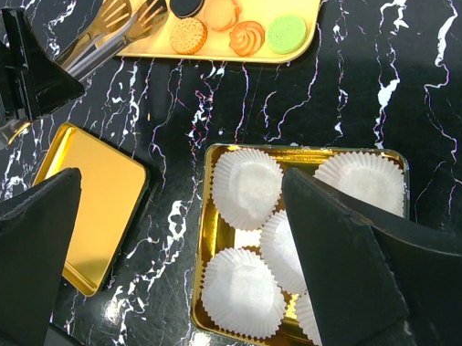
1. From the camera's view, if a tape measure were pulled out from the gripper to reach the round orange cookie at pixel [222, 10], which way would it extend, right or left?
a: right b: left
a: right
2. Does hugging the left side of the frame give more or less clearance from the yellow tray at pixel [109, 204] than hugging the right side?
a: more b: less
b: less
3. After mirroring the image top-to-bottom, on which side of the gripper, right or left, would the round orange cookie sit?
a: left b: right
b: right
